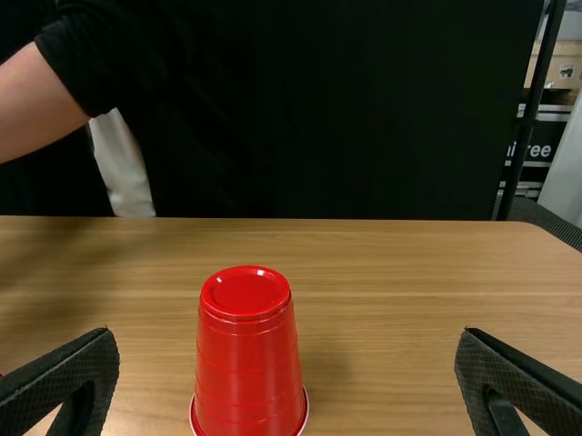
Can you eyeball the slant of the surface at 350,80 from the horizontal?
~89°.

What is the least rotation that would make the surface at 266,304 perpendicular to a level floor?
~87°.

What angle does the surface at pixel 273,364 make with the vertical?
~9°.

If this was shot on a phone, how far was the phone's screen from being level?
~66°.

